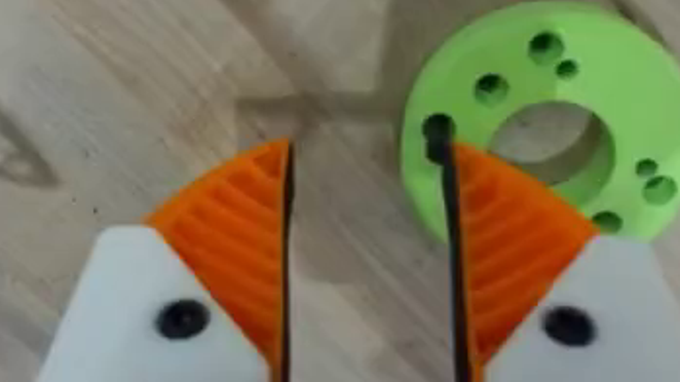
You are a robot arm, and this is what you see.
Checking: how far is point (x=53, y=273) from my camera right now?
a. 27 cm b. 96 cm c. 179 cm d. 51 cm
a.
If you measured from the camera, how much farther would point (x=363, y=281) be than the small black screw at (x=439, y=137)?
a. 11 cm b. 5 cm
b.
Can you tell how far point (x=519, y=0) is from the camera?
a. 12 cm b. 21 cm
b.
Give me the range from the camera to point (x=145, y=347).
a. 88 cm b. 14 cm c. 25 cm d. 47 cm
b.
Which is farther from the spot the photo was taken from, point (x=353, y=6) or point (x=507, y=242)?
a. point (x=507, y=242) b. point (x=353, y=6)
b.
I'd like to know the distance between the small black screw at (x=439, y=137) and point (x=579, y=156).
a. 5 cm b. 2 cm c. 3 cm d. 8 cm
a.
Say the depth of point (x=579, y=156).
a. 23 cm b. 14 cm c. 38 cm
a.
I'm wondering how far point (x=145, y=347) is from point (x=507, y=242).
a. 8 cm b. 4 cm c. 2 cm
a.
